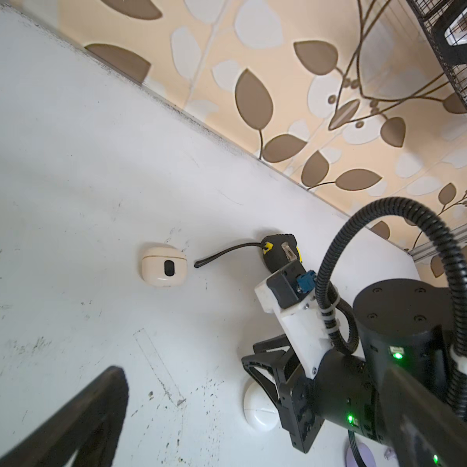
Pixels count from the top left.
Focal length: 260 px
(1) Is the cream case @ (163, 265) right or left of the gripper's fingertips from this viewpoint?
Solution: left
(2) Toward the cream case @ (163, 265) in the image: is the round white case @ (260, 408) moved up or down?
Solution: up
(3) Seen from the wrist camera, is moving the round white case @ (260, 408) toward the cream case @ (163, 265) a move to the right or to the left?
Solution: left
